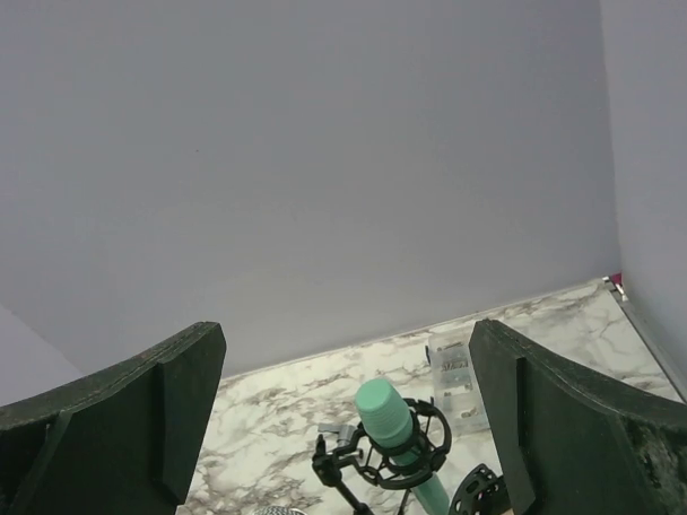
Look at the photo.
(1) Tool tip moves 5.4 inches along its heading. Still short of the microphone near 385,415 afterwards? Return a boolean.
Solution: false
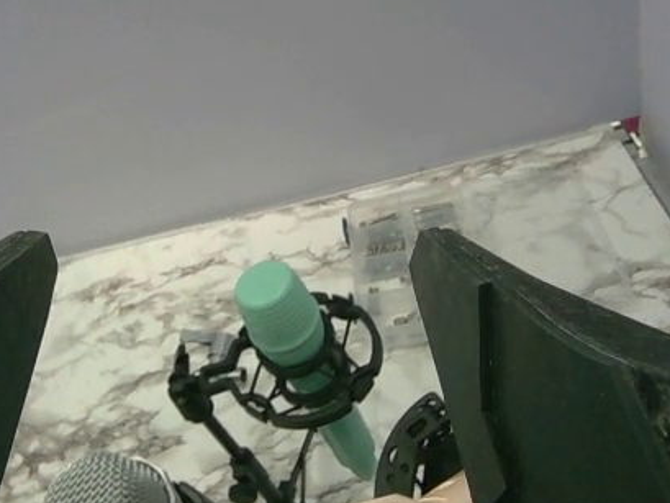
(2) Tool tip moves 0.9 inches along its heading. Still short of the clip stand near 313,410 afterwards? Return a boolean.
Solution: true
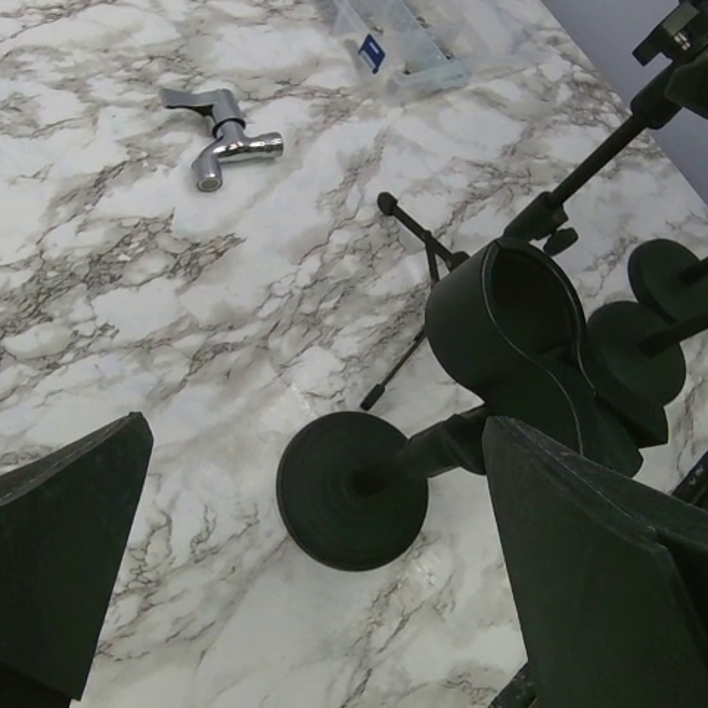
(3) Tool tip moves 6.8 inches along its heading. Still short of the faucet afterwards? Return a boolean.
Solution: true
